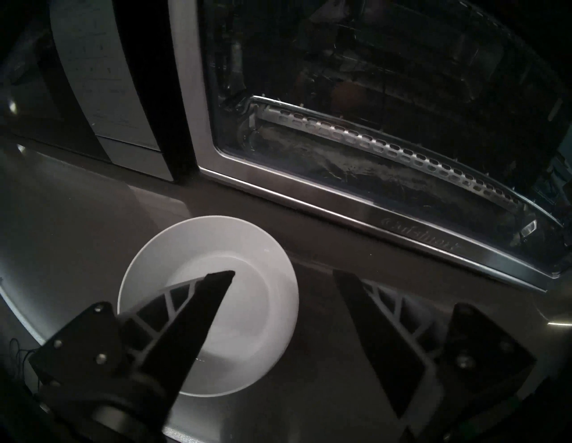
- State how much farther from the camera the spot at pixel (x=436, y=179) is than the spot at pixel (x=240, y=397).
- ~0.053 m.
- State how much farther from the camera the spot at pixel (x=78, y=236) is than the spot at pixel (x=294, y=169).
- ~0.030 m.
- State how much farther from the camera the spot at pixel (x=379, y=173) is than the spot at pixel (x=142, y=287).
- ~0.059 m.
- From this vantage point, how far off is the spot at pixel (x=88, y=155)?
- ~0.225 m.
